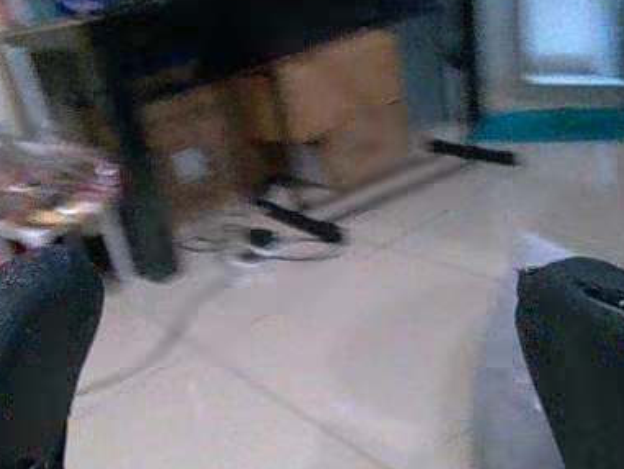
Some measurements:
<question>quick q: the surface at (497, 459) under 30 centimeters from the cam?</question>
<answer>no</answer>
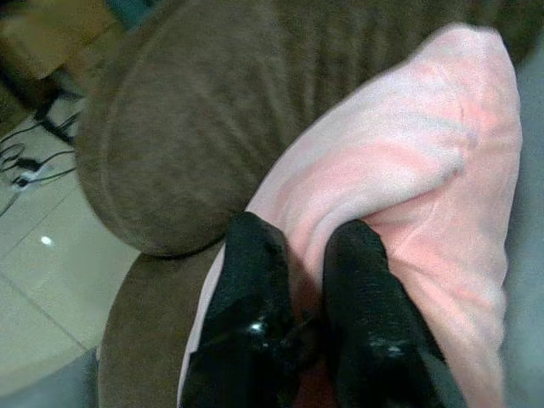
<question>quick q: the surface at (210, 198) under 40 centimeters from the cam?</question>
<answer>no</answer>
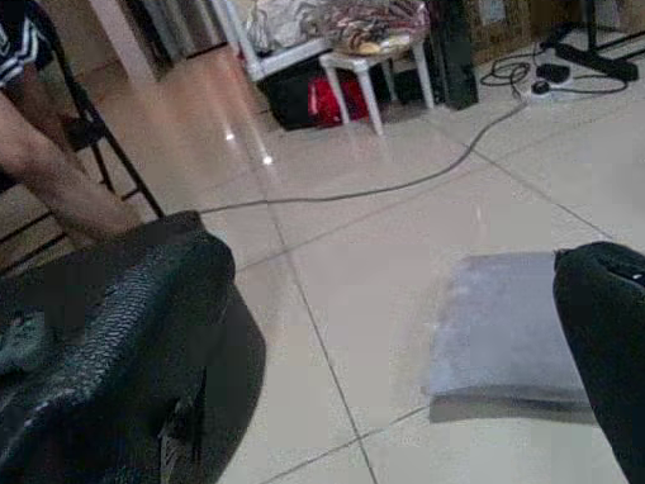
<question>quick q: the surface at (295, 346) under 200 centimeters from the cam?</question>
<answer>yes</answer>
